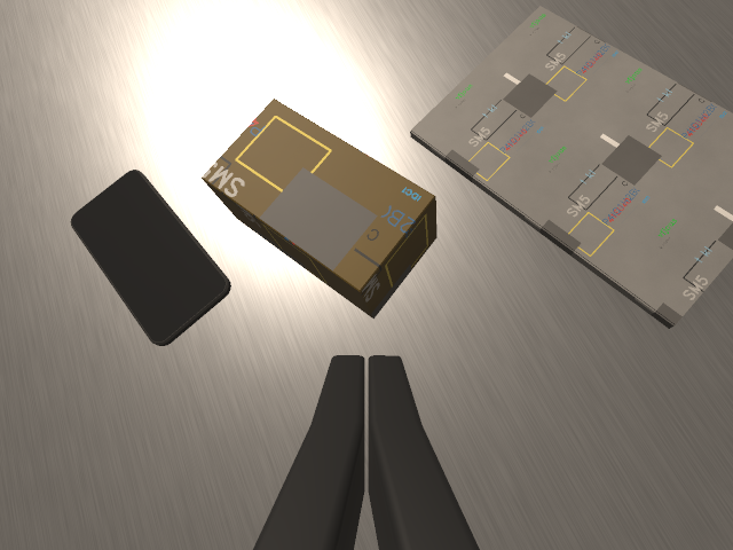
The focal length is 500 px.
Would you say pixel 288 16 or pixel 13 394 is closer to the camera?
pixel 13 394

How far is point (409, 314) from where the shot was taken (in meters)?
0.380

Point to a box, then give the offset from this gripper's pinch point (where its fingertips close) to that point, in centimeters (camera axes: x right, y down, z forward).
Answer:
(325, 205), offset (-2.8, -7.0, 24.1)

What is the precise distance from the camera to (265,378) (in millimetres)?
379

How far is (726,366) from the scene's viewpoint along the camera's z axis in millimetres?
337

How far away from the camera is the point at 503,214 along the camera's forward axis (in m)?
0.396

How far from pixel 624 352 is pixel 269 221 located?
0.860 feet

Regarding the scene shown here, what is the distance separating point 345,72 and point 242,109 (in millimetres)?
102

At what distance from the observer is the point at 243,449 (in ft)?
1.195

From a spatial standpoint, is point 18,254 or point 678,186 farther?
point 18,254

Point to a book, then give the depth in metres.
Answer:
(597, 159), 0.390 metres

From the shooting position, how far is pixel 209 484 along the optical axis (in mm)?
360

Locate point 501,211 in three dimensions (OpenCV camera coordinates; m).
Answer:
(0.107, -0.050, 0.397)

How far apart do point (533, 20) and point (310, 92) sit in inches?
8.16

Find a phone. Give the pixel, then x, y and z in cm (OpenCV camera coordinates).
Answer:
(150, 258), at (-18.0, -1.4, 41.9)

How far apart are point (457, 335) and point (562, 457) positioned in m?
0.106

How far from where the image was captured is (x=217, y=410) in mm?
376

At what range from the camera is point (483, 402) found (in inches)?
13.84

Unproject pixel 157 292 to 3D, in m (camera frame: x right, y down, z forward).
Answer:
(-0.170, 0.014, 0.407)

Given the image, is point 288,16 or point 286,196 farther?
point 288,16
